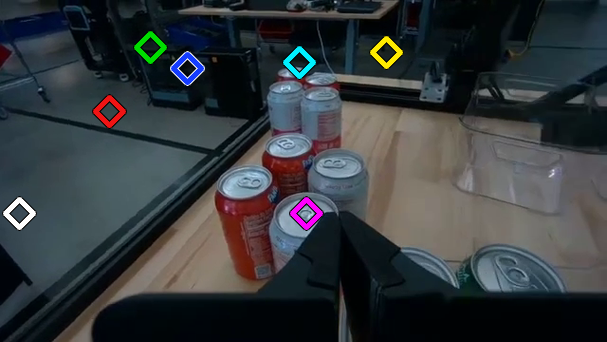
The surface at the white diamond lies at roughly 5.8ft from the camera.
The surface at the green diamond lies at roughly 9.3ft from the camera.
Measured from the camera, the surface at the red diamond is 9.6ft away.
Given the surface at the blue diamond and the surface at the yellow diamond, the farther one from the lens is the surface at the yellow diamond.
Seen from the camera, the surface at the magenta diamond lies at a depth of 0.9ft.
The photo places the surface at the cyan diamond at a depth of 11.2ft.
